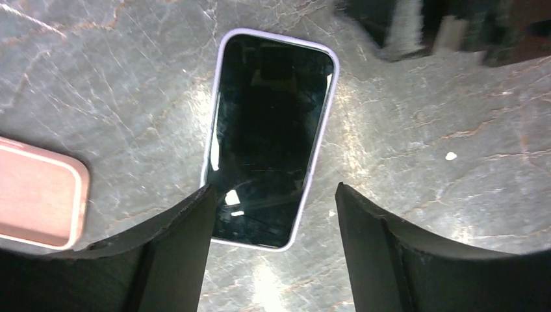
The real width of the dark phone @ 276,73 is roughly 0.072 m.
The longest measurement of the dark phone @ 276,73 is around 0.148 m.
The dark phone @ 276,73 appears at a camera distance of 0.181 m.
